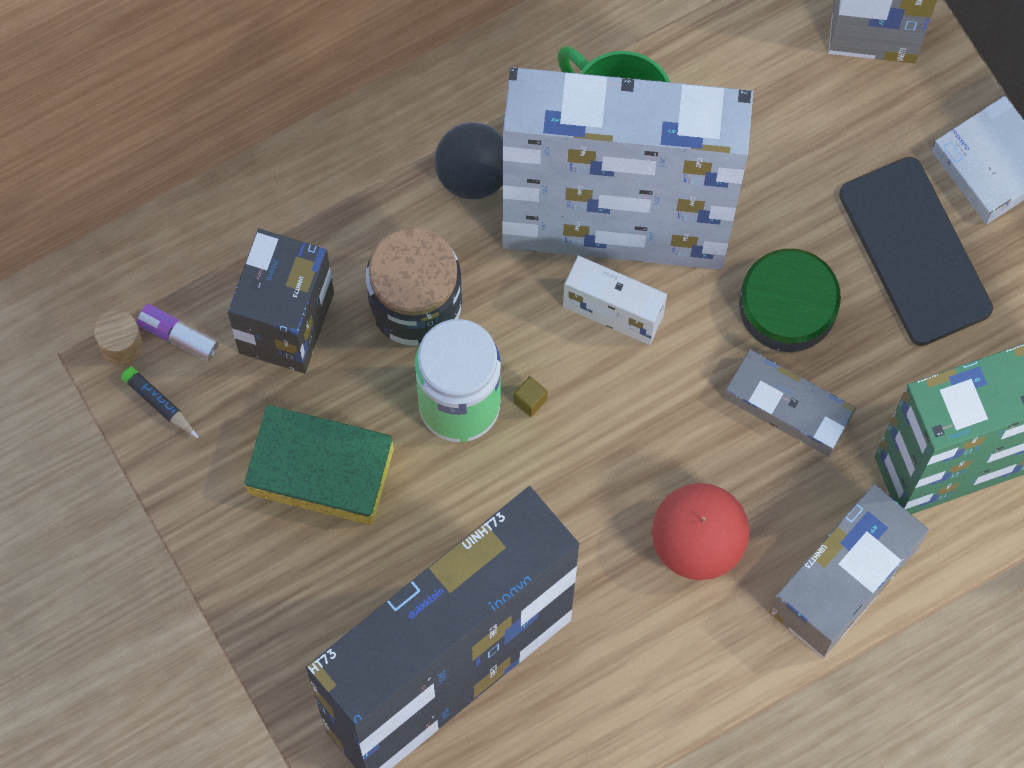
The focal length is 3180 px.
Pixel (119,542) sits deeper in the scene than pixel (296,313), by 2.8 ft.
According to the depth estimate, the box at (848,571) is 8.5 ft from the camera.
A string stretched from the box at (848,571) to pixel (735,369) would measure 0.7 ft.
